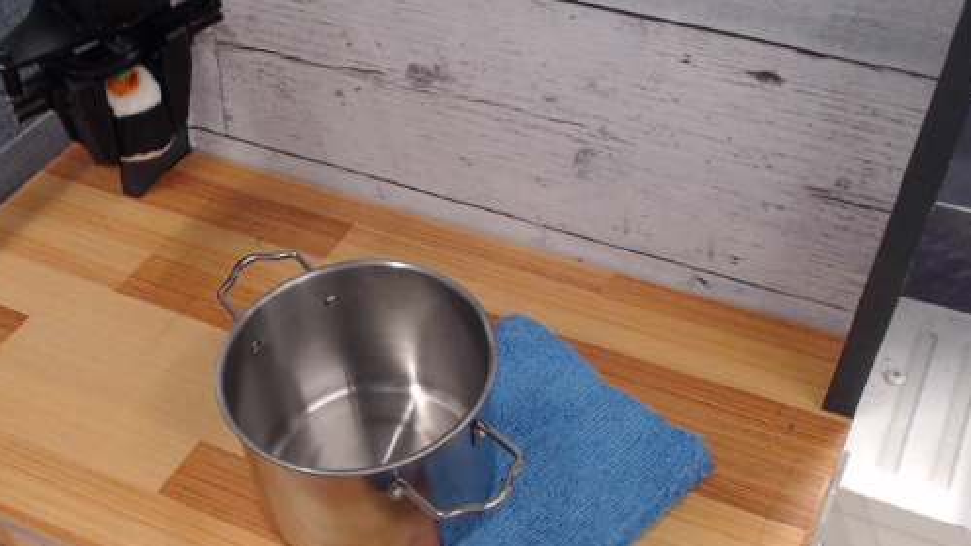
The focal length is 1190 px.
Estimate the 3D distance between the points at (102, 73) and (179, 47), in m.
0.033
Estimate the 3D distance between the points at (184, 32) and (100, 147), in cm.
5.9
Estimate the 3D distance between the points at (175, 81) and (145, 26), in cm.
2.5
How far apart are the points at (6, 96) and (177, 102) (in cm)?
7.5
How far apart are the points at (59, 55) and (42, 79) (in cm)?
1.2
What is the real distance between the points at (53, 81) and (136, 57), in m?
0.038
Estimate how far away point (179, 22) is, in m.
0.486
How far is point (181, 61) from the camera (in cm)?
49.4
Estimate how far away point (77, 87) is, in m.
0.465
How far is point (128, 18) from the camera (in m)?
0.464
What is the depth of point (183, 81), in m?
0.503
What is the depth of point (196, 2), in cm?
49.8
